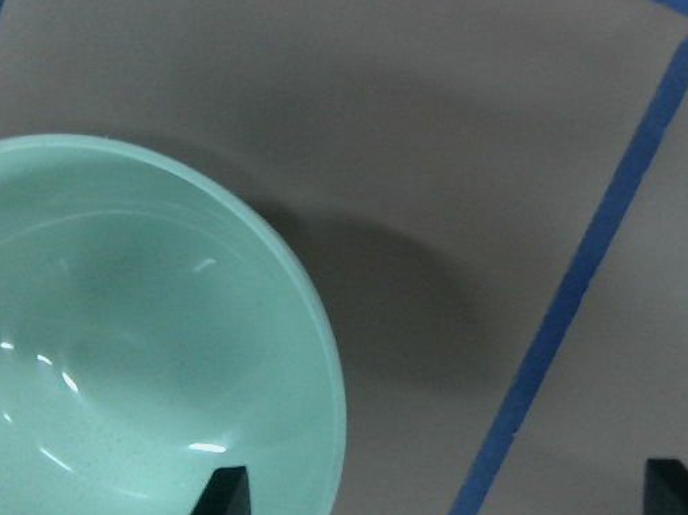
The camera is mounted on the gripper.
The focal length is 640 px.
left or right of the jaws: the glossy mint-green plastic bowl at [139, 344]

left

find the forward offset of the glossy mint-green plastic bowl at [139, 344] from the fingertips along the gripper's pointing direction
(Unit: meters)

about 0.072 m

